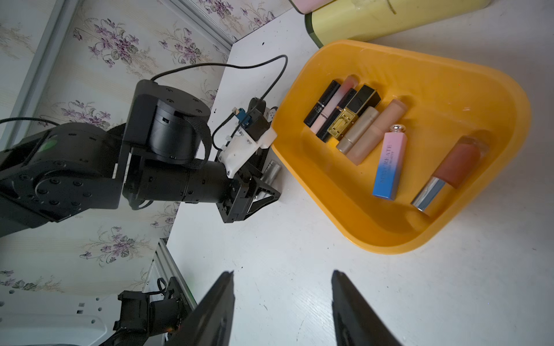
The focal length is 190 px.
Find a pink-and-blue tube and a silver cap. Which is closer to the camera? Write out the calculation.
Pink-and-blue tube: at (389, 165), depth ~ 21.3 cm
Silver cap: at (429, 194), depth ~ 18.2 cm
Compare the depths: 18.2 < 21.3
Answer: silver cap
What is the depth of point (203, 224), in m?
0.511
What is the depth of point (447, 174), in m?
0.177
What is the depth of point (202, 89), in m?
0.729
